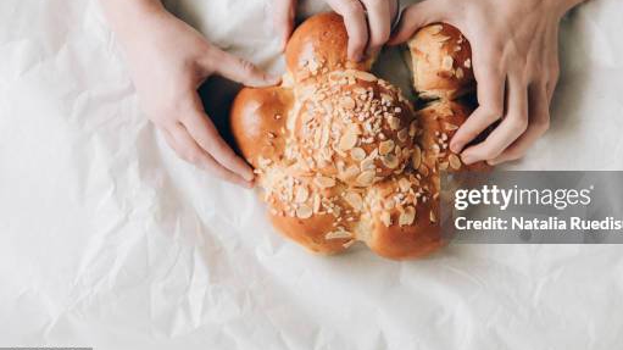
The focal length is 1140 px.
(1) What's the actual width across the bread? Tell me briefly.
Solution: That'd be about 21.5 centimetres.
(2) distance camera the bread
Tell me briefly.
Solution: It's roughly 90.6 centimetres from the lens.
